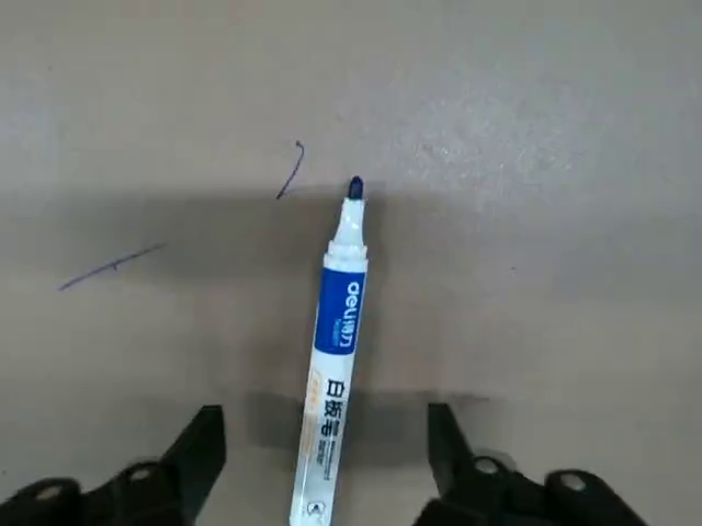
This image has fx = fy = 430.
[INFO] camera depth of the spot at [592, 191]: 14.1 centimetres
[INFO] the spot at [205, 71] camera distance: 14.1 centimetres
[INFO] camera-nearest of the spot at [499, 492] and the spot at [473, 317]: the spot at [499, 492]
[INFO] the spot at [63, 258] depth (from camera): 15.4 centimetres
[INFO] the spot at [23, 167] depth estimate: 14.9 centimetres
